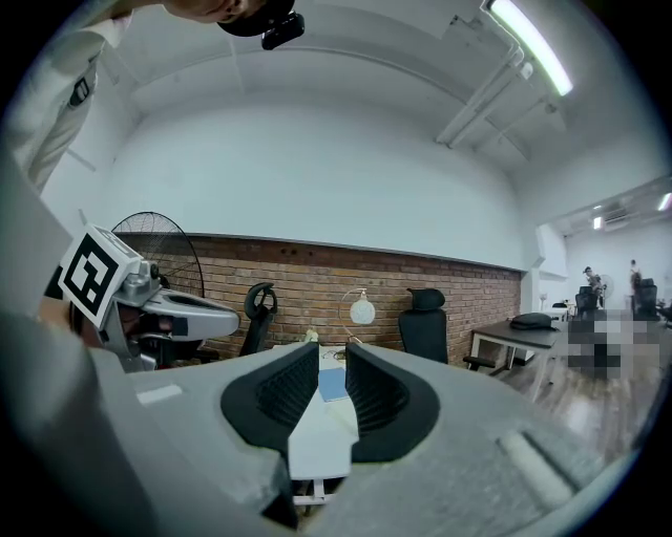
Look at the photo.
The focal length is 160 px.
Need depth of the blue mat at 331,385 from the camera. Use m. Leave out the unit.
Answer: 0.549
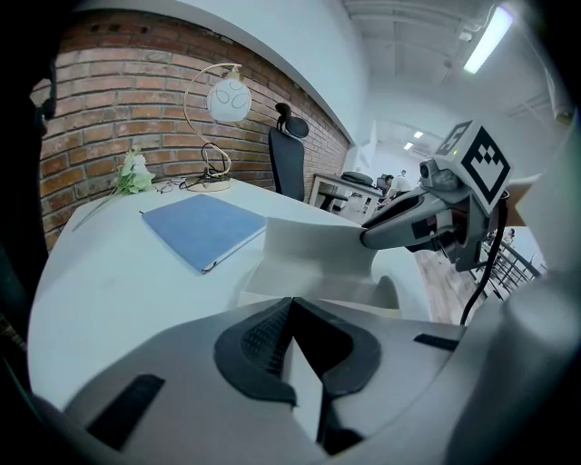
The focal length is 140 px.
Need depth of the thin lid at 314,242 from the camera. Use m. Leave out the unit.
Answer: 0.160
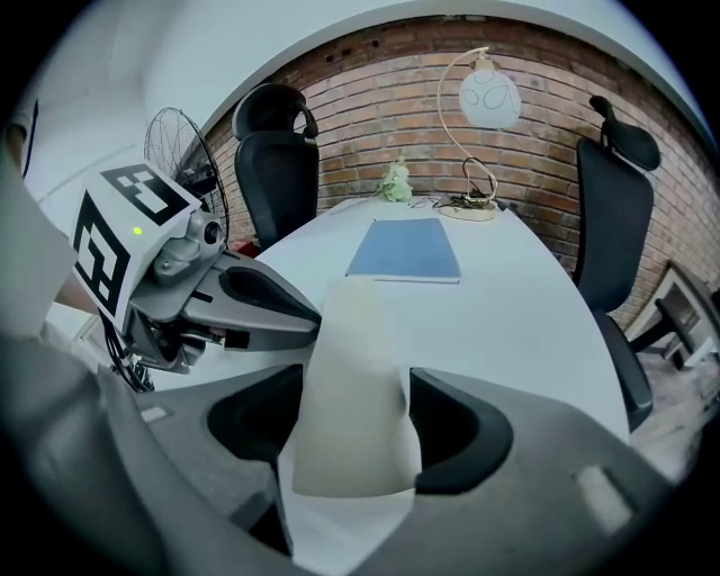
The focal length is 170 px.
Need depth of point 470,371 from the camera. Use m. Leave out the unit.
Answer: 0.114
